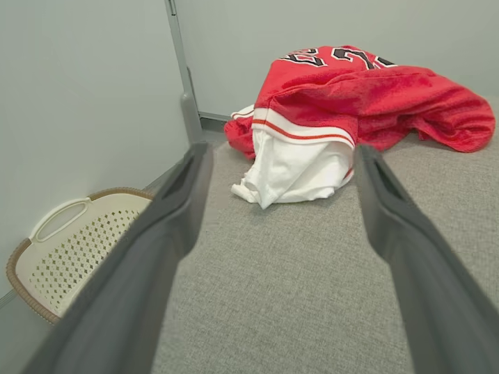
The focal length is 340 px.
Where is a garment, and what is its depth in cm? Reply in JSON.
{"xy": [356, 105], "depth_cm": 31.0}
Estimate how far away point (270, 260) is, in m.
0.26
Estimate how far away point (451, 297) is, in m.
0.06
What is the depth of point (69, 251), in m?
0.63
